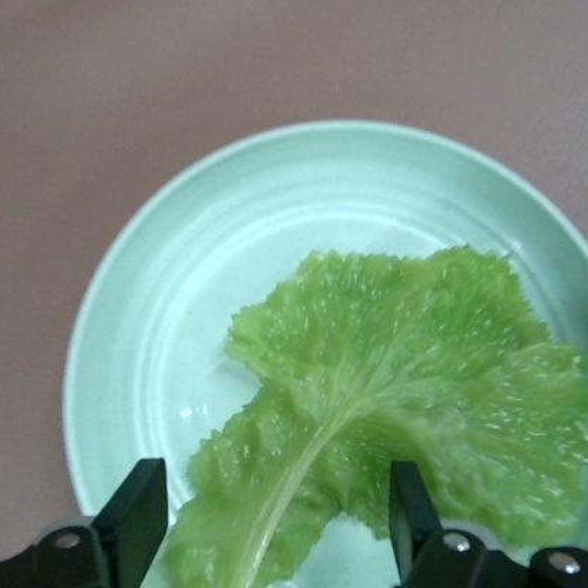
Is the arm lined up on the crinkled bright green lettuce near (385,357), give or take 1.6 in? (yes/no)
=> No.
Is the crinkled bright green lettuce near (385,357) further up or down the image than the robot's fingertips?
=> Up.
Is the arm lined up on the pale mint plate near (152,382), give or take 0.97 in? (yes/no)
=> No.
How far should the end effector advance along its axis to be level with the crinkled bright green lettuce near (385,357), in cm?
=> 3.3
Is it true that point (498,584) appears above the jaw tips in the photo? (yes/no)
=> No.
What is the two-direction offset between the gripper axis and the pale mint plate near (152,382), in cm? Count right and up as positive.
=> -4.7, 2.8
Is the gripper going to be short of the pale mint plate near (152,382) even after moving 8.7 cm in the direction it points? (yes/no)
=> No.
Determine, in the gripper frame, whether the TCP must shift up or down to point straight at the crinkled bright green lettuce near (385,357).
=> up
